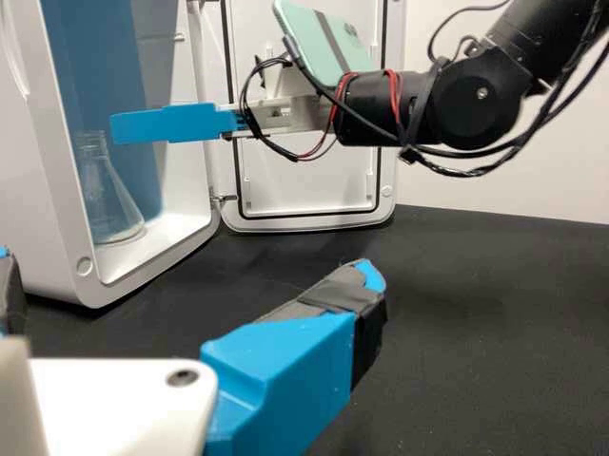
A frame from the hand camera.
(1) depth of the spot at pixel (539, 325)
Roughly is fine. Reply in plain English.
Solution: The depth is 41 cm.
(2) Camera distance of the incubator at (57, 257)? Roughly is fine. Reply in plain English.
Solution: 41 cm.
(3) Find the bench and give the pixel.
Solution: (495, 314)
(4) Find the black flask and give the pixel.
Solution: I'd need a view that shows the black flask, and this one doesn't.
